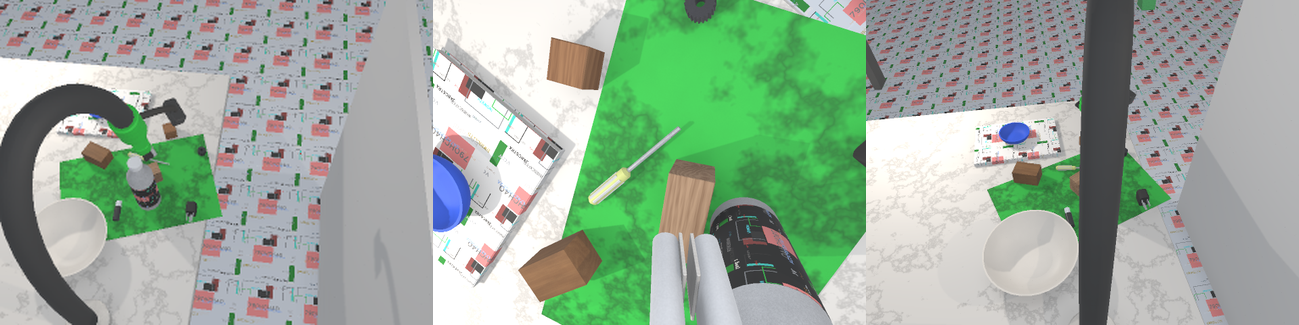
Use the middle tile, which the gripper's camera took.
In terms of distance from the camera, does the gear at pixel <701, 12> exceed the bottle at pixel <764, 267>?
yep
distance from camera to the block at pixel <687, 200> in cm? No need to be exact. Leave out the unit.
18
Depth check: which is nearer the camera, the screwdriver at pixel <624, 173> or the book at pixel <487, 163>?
screwdriver
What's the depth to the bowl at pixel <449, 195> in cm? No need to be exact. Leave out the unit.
27
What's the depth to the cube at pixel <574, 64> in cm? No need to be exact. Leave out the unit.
19
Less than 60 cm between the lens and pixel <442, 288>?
yep
